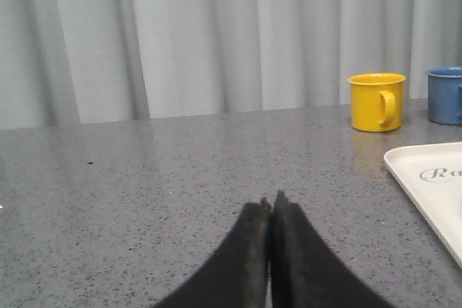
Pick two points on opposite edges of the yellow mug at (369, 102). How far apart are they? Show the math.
Actual size ≈ 6.6 cm
Endpoints: (351, 102), (402, 102)
Apparent size = 402 − 351 = 51 px
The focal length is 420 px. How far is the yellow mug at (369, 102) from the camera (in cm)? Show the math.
Distance from the camera = focal length × actual size ÷ apparent size = 420 × 6.6 ÷ 51 = 54.4 cm
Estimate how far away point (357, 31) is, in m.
0.693
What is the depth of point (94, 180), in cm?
47.2
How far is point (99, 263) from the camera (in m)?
0.308
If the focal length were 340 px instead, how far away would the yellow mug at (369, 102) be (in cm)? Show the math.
Distance from the camera = focal length × actual size ÷ apparent size = 340 × 6.6 ÷ 51 = 44.0 cm
